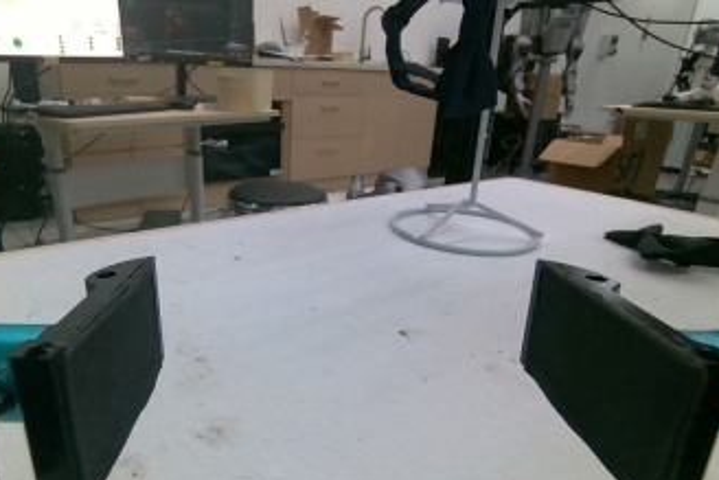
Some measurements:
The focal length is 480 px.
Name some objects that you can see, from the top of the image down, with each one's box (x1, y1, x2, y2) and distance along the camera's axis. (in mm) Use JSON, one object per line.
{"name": "computer monitor", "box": [118, 0, 254, 66], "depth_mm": 1775}
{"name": "dark blue cloth", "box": [381, 0, 498, 118], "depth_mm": 344}
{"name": "cardboard box", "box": [298, 7, 342, 55], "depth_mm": 3025}
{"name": "wooden cabinet", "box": [42, 64, 434, 188], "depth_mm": 3116}
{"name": "cardboard box", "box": [504, 72, 563, 121], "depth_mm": 3467}
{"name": "white desk", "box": [35, 110, 278, 241], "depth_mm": 1660}
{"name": "cardboard box", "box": [539, 118, 673, 199], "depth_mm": 2122}
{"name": "black round stool", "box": [228, 178, 327, 215], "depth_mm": 1460}

